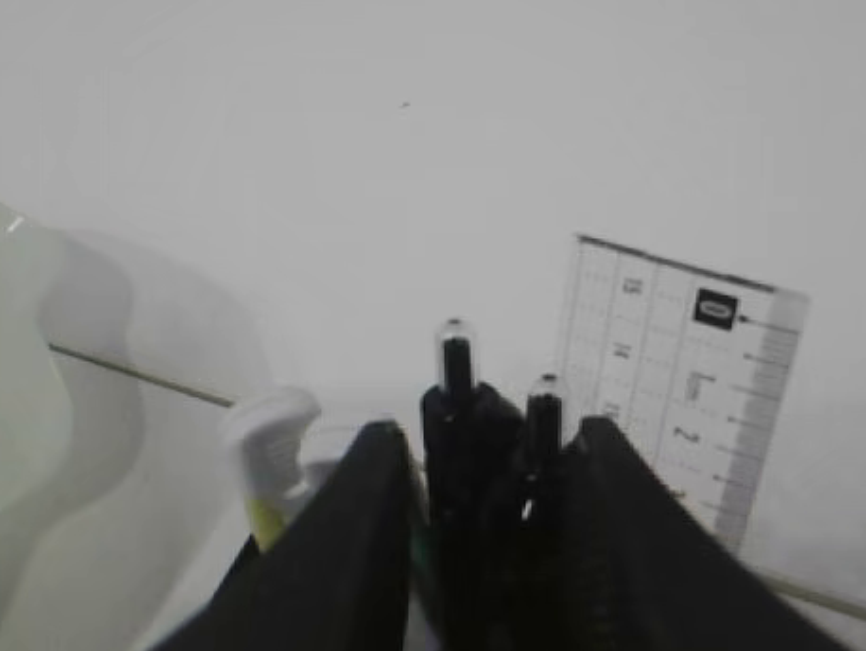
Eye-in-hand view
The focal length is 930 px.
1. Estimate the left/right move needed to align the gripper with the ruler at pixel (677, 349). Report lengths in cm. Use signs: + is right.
+2.5
